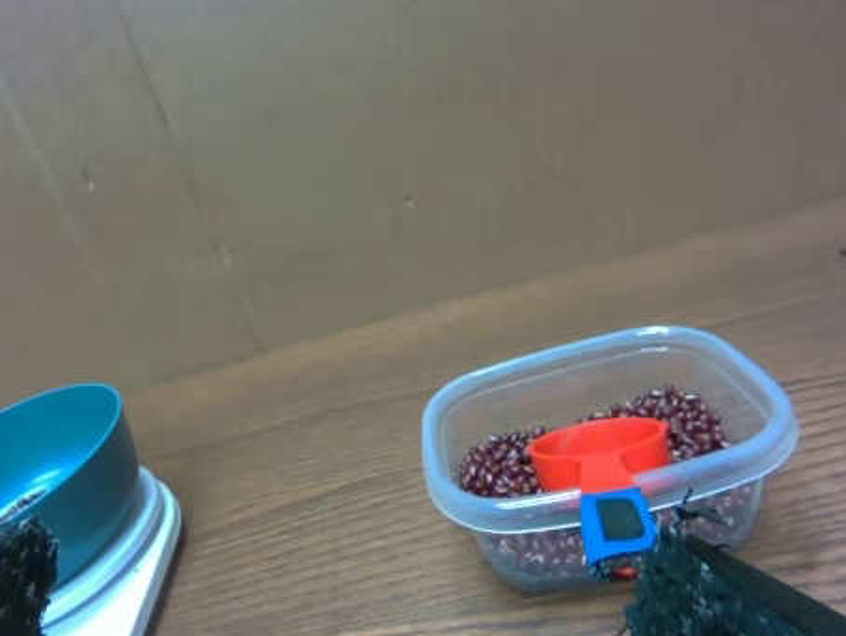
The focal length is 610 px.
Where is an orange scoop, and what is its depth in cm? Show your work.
Position in the image: (595, 457)
Endpoints: (533, 465), (666, 447)
Size in the image = sqrt((666 - 533)**2 + (465 - 447)**2) = 134 px
Actual size ~ 5.9 cm
Distance = focal length * actual size / size in the image = 610 * 5.9 / 134 = 26.9 cm
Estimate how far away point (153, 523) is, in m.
0.39
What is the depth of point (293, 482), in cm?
43.5
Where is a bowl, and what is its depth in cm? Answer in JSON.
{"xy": [41, 463], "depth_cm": 44.7}
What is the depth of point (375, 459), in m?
0.43
